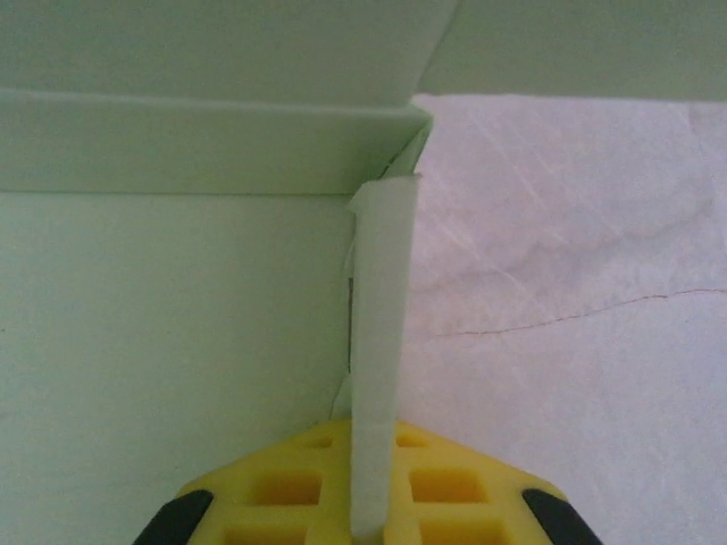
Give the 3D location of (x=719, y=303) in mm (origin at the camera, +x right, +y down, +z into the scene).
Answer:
(95, 8, 116)

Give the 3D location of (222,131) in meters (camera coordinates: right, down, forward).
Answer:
(-0.022, -0.023, 0.071)

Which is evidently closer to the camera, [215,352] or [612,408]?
[215,352]

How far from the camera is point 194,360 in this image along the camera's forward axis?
3.55 inches

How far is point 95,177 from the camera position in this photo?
0.262 feet

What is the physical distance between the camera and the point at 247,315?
92 millimetres

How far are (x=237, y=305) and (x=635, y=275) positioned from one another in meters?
0.095

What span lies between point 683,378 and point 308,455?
103 millimetres

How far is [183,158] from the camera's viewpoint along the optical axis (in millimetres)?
76

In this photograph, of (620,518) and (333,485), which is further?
(620,518)

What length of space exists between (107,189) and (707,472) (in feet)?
0.538

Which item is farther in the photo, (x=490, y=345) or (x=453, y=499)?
(x=490, y=345)

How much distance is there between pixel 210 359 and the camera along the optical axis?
3.58 inches

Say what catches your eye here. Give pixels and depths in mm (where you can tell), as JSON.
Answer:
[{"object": "box floor", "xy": [169, 363], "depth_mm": 89}, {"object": "thin wall", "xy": [381, 329]}]

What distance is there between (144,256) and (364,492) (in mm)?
61

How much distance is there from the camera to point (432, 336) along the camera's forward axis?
99 millimetres

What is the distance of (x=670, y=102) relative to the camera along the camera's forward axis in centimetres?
10.6

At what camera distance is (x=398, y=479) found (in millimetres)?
67
